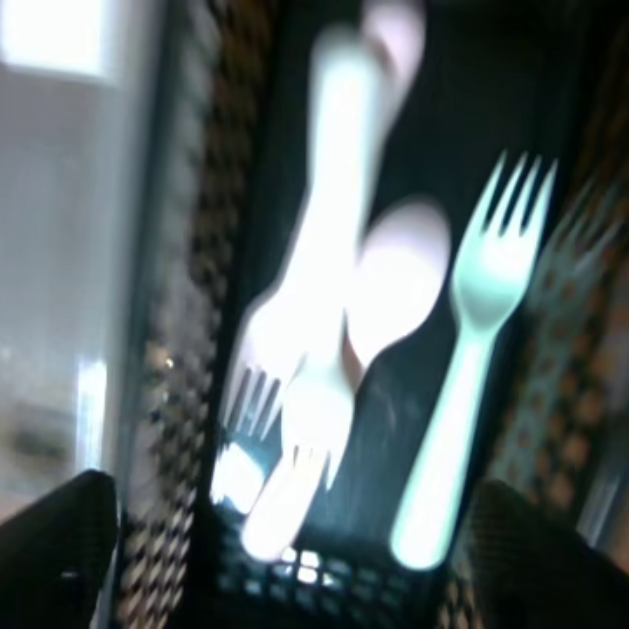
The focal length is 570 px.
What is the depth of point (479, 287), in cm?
20.1
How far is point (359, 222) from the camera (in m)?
0.20
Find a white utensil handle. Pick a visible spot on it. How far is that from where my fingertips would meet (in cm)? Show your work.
Where the fingertips would meet: pixel (288, 520), depth ~ 9.5 cm
White utensil handle: pixel (425, 516), depth ~ 22.4 cm
Forward = object depth - fingertip depth = 22.4 - 9.5 = 12.9 cm
Right of the fingertips ~ 5.4 cm
Down from the fingertips ~ 4.6 cm
Total distance = sqrt(forward**2 + right**2 + down**2) = sqrt(12.9**2 + 5.4**2 + 4.6**2) = 14.7 cm
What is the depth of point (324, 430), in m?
0.22
